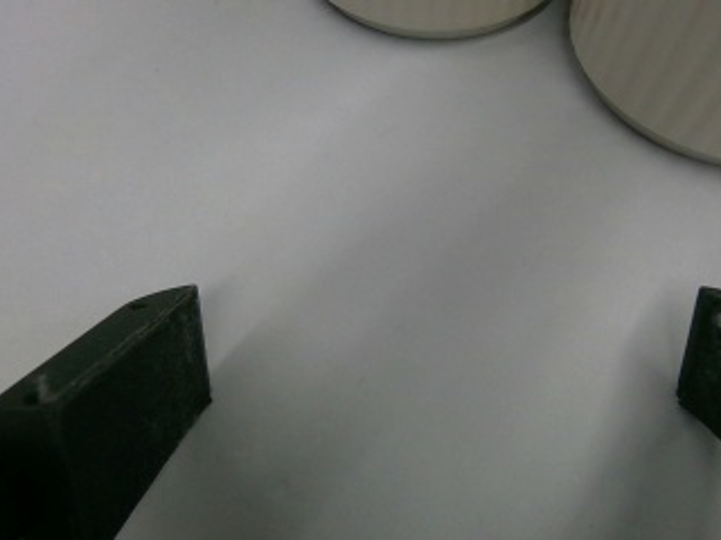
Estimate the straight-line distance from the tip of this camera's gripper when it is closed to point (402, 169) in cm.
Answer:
3.4

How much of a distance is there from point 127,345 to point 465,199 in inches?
3.08

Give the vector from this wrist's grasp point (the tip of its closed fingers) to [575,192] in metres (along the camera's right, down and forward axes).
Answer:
(0.033, -0.026, 0.001)

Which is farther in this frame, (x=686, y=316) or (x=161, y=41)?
(x=161, y=41)

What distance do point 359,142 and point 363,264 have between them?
1.37 inches

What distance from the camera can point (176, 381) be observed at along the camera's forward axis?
7.7 cm

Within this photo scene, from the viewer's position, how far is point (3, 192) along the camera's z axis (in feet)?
0.41

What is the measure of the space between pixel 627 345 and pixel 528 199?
40 mm

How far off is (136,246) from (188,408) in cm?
5.1

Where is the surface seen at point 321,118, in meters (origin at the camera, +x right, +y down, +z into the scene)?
(-0.010, -0.040, 0.129)

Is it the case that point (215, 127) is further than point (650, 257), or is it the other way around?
point (215, 127)

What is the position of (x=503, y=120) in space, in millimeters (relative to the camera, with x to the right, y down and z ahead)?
(37, -39, 125)

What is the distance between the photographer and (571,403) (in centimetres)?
9.2

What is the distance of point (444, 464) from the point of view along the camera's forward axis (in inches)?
3.53

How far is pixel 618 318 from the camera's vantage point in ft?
0.32

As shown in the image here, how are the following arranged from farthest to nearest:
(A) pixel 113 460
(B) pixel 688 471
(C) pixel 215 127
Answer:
(C) pixel 215 127 > (B) pixel 688 471 > (A) pixel 113 460

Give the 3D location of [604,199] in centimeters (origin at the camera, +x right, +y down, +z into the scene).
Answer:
(5.8, -1.7, 11.2)

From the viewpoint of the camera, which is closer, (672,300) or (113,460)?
(113,460)

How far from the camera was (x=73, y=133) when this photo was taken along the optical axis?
0.13 m

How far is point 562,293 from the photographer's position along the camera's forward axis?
0.336 feet

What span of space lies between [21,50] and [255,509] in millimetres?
146

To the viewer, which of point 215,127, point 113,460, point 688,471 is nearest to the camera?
point 113,460

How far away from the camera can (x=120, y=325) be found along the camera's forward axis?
72mm

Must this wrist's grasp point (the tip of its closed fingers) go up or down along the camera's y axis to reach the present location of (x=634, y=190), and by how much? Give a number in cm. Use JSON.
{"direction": "up", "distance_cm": 2.7}

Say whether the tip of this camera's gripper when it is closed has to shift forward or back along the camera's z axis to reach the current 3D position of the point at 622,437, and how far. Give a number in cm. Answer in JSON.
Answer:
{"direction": "back", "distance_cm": 2.4}

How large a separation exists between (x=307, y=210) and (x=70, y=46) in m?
0.09

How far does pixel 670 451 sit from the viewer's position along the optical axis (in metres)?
0.09
